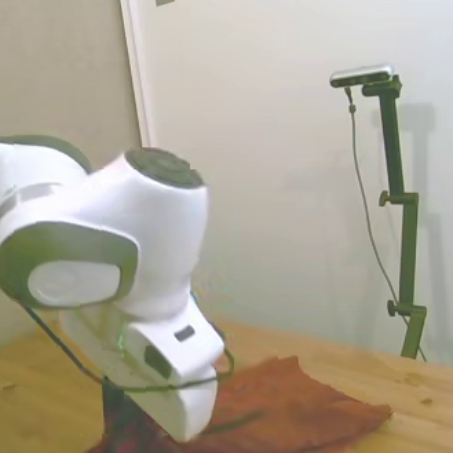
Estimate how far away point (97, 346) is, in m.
0.563
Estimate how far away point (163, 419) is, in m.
0.519
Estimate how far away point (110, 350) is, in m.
0.547
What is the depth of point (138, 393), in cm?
53.5
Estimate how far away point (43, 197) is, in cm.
41.6
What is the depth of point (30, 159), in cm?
47.0
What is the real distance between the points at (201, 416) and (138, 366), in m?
0.078
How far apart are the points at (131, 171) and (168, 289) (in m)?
0.113
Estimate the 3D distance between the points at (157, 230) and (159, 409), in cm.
19.5
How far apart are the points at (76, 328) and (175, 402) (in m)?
0.148
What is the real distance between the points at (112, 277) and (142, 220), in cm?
5.0
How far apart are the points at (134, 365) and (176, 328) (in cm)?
7.5
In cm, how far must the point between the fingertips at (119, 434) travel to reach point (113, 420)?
3.2
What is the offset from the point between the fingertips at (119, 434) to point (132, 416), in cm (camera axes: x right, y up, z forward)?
2.0, 3.3, -3.8
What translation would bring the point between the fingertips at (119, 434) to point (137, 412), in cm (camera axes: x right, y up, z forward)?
2.4, 3.7, -3.7
